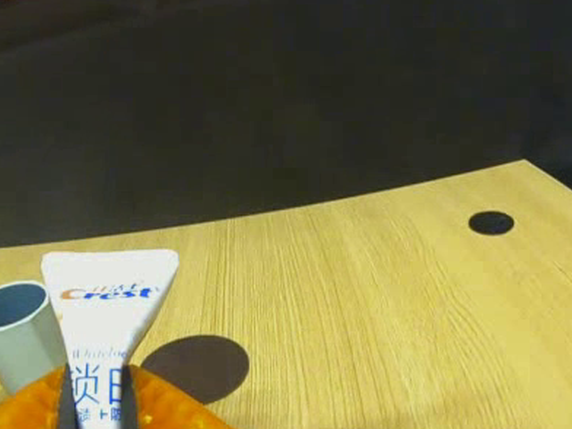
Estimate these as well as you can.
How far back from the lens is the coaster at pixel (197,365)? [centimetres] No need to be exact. It's 35 cm away.
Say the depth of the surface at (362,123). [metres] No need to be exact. It's roughly 0.55 m from the lens.
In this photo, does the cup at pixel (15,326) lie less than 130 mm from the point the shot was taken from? no
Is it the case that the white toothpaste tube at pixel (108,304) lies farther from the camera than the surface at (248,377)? no
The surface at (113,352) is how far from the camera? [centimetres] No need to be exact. 14 cm, roughly.
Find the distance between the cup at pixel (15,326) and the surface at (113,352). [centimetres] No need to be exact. roughly 18 cm
